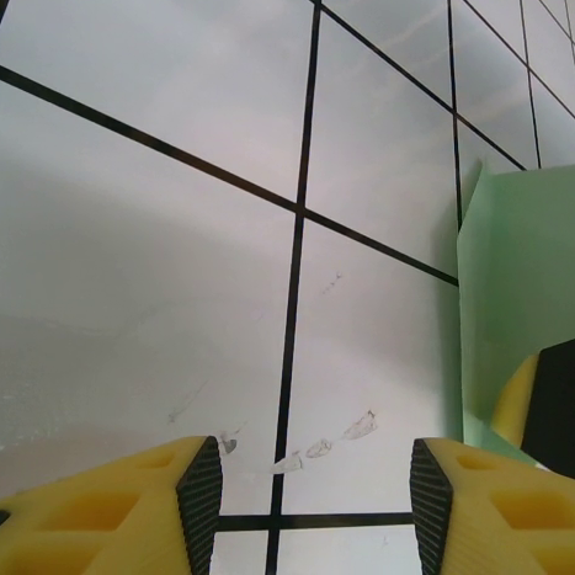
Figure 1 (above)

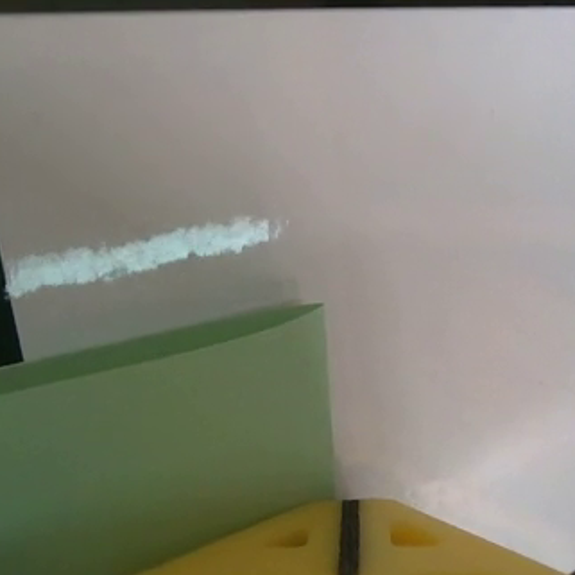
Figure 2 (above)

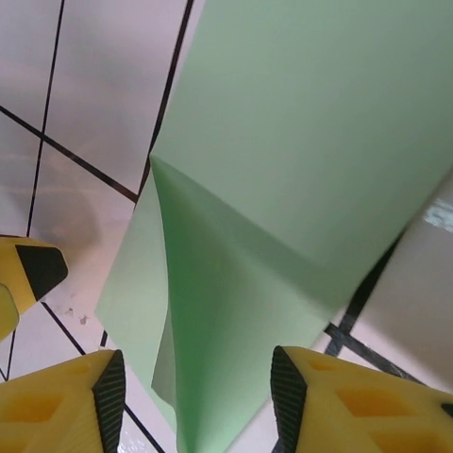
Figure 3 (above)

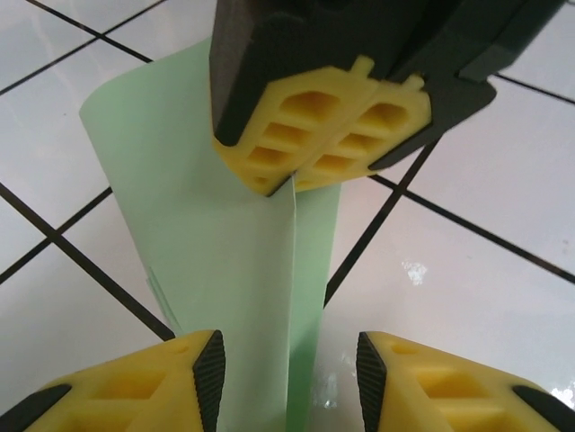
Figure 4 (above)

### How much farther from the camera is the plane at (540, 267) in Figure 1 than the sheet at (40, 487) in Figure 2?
156 millimetres

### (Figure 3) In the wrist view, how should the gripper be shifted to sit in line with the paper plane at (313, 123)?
right 35 millimetres; up 52 millimetres

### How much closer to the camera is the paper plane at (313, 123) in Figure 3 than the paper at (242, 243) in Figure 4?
25 millimetres

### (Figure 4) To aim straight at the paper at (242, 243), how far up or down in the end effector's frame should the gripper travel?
up 3 millimetres

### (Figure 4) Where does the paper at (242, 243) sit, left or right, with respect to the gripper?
left

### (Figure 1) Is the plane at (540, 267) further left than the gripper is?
no

